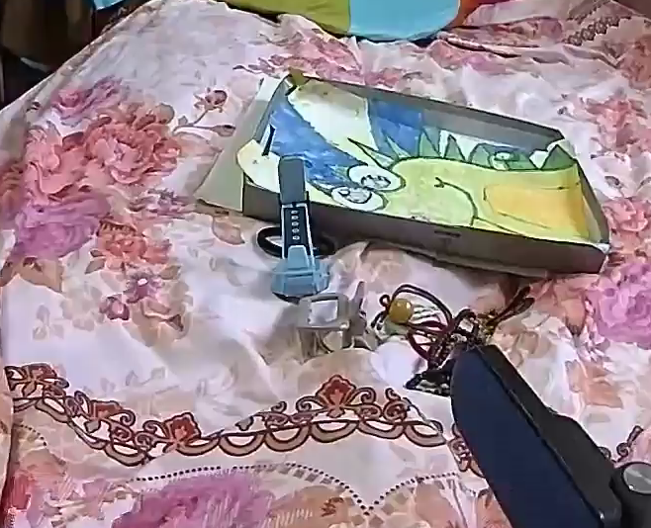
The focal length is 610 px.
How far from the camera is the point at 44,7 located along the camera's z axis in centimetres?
136.3

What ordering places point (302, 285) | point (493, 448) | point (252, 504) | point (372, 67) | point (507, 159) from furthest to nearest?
point (372, 67), point (507, 159), point (302, 285), point (252, 504), point (493, 448)

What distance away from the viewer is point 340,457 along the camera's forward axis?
28.8cm

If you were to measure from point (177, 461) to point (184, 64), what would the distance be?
572 mm

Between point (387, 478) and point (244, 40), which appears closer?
point (387, 478)

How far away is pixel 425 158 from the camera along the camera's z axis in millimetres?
669

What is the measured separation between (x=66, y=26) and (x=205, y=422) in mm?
1351

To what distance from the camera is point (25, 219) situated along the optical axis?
0.47 m

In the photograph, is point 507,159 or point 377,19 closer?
point 507,159

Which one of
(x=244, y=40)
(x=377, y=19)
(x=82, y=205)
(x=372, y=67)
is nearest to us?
(x=82, y=205)

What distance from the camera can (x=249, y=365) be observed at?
1.261ft

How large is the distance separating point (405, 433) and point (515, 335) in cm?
18.1

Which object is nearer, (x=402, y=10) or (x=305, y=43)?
(x=305, y=43)

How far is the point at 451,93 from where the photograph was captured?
97.5cm

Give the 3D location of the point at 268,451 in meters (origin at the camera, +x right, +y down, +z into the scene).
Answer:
(-0.026, 0.098, 0.306)

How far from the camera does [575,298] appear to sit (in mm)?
490

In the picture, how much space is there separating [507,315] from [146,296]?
29.1 centimetres

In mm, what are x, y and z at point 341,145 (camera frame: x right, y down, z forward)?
(19, -128, 661)

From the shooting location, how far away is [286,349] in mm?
410

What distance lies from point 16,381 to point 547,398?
1.068 ft

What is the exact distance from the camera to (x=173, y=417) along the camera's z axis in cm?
34.5

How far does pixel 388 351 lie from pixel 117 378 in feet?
0.58

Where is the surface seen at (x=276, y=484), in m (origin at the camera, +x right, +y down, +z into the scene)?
(-0.020, 0.106, 0.279)
